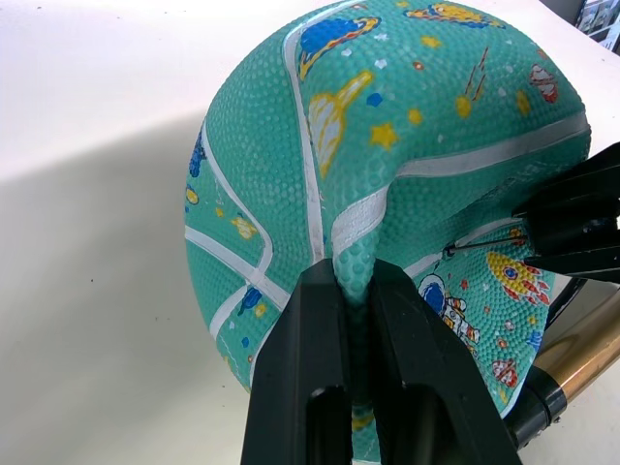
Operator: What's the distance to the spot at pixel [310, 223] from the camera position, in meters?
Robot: 0.101 meters.
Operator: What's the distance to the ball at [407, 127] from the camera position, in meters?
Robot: 0.077 meters.
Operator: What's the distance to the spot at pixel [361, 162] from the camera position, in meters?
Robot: 0.075 meters.
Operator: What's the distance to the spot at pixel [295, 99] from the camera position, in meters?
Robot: 0.098 meters.
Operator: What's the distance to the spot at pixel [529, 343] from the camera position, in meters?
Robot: 0.151 meters.
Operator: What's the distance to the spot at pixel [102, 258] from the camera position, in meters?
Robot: 0.201 meters.
